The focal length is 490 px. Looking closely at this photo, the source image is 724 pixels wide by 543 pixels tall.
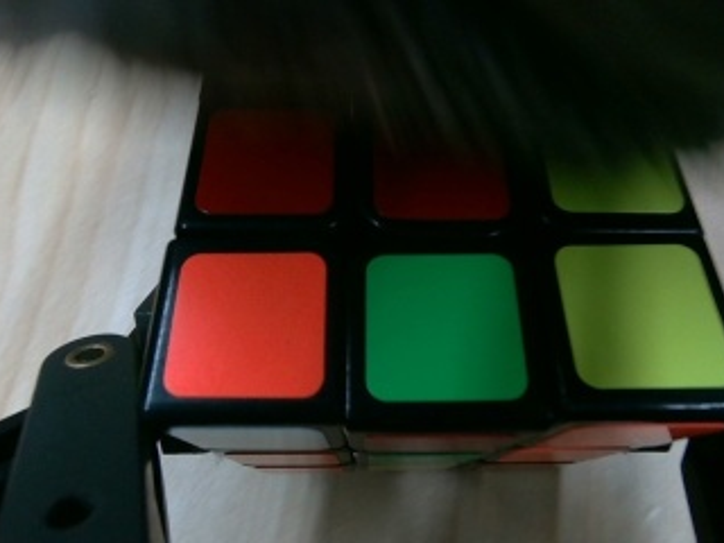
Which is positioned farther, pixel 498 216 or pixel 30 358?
pixel 30 358

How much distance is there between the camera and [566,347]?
0.205 feet

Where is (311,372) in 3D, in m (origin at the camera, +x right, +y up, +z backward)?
(-0.006, -0.013, -0.062)

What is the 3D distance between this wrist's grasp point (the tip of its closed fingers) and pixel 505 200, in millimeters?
44

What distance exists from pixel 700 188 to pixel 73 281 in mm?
160

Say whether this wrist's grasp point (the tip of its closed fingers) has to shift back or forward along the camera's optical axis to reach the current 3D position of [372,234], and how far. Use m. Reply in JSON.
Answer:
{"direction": "back", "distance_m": 0.042}

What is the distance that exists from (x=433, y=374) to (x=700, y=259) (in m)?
0.04

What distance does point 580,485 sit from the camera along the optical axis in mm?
99

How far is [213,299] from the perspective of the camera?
0.219ft

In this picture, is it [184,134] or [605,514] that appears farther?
[184,134]

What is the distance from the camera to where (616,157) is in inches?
2.78

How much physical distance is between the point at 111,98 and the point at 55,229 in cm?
4.5

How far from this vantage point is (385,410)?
61 mm

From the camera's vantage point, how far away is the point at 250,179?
74 millimetres

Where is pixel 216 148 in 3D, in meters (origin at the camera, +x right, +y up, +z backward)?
(-0.023, 0.019, -0.077)

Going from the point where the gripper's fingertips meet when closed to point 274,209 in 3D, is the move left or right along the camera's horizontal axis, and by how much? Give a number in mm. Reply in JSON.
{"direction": "left", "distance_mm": 23}

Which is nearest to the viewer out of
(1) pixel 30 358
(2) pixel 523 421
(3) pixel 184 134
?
(2) pixel 523 421

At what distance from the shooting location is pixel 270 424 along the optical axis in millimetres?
61

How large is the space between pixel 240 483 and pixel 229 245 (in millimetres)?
61

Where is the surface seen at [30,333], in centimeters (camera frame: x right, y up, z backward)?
(-8.3, -1.6, -12.3)

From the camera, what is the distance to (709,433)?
0.214ft

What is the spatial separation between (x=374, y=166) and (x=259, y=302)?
0.03m

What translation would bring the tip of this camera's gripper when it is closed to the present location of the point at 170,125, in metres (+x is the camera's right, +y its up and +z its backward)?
(-0.066, 0.045, -0.032)

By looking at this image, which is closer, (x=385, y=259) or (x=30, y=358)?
(x=385, y=259)

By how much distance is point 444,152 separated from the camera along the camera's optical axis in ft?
0.24

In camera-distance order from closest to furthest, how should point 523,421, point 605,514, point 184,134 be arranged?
point 523,421 < point 605,514 < point 184,134
